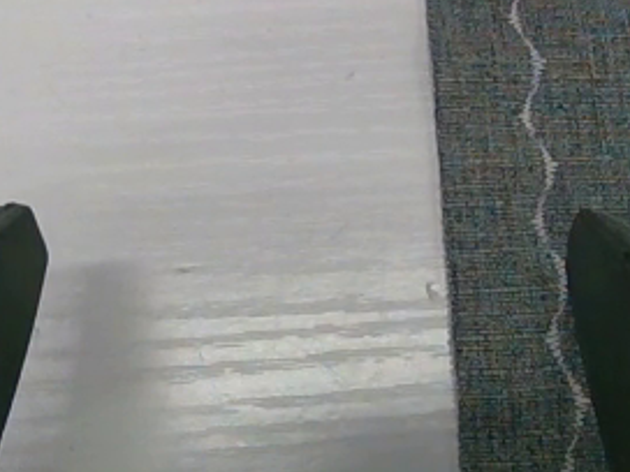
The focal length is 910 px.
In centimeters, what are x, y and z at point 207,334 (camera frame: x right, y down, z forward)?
(-2.1, 1.9, 17.9)

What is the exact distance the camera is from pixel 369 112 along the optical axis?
0.188m

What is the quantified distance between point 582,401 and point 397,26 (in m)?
0.084

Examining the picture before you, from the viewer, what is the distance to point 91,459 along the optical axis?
6.89 inches

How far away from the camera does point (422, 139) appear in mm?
186

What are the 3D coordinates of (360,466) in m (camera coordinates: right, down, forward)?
(0.008, 0.042, 0.173)

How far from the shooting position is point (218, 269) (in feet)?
0.597

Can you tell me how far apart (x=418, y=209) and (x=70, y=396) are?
0.250 feet

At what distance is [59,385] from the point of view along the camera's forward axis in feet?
0.585

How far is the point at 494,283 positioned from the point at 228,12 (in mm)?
80

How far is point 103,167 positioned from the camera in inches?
7.38

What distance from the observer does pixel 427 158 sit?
0.185 m

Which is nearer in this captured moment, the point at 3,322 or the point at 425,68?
the point at 3,322

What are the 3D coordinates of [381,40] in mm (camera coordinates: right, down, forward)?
(14, -42, 191)

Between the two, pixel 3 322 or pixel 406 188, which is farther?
pixel 406 188

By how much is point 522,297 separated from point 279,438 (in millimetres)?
53

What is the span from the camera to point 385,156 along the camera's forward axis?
186 mm

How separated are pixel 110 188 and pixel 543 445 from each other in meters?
0.098

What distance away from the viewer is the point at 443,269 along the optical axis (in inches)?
7.08

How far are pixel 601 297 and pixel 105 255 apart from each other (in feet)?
0.319
